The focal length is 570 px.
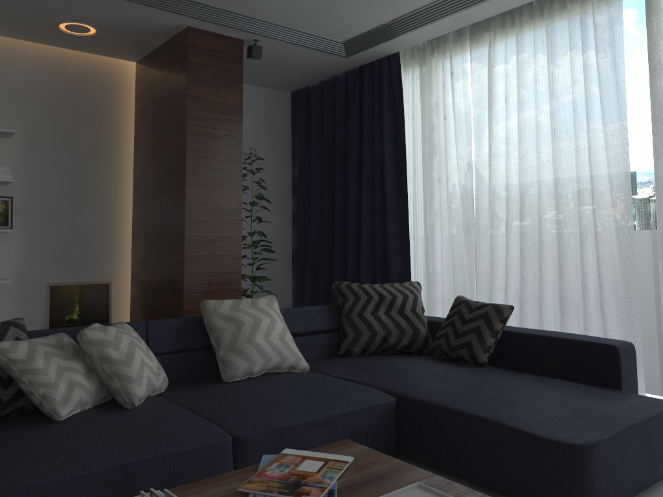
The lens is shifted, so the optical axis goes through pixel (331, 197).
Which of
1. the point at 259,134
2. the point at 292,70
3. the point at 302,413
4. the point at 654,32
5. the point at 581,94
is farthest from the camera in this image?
the point at 259,134

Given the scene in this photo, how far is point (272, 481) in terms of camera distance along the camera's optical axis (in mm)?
1506

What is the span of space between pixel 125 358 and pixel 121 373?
0.07 meters

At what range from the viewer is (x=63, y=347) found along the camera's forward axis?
237 centimetres

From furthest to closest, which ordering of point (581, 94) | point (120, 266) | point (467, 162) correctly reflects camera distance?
point (120, 266)
point (467, 162)
point (581, 94)

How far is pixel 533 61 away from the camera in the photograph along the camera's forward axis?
3.81 m

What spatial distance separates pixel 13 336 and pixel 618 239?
3.14 meters

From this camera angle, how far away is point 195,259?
13.2ft

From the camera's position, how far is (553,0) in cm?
370

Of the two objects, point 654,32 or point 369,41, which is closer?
point 654,32

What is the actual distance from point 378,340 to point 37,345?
184cm

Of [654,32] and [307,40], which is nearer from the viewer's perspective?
[654,32]

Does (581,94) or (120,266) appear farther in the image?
(120,266)

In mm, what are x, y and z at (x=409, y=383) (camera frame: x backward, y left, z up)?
(-2694, -368, -876)

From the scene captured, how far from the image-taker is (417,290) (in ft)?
12.0

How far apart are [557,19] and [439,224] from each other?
5.40 feet

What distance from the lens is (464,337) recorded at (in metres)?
3.14

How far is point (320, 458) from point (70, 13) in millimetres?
3451

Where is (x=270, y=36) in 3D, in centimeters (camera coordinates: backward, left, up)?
(-432, 46, 122)

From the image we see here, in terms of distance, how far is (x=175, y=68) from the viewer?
13.9ft

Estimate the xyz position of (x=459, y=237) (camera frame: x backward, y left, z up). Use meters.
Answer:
(-4.26, -0.95, -0.30)

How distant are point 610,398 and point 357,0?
8.80 feet

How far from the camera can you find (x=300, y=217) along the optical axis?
18.6 feet
